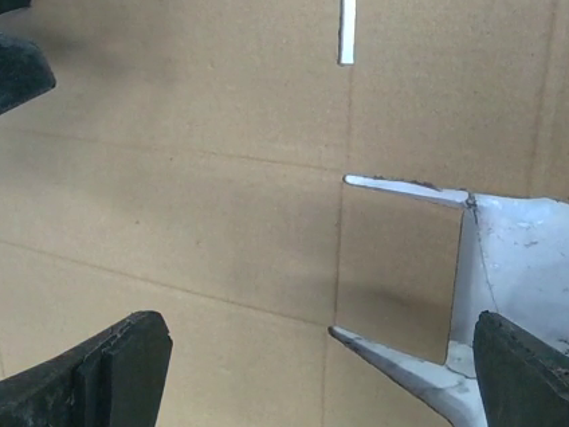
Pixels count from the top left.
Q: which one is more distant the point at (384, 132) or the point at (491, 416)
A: The point at (384, 132)
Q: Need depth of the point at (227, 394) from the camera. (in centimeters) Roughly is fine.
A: 22 centimeters
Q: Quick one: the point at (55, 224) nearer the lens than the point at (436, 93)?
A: No
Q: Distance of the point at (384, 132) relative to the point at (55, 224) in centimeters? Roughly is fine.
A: 15 centimeters
